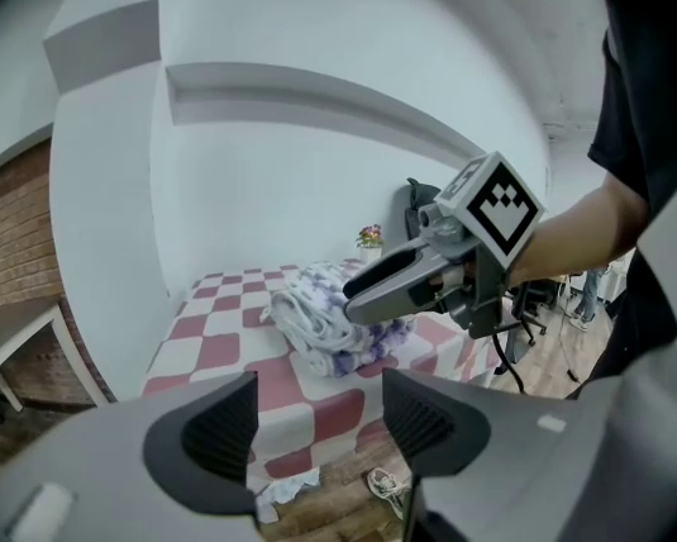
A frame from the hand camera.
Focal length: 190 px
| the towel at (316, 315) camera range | 0.24 m. |
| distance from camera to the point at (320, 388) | 0.20 m. |
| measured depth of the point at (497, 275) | 0.13 m. |
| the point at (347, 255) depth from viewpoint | 0.91 m. |
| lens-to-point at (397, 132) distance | 0.88 m. |
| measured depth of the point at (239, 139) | 0.57 m. |
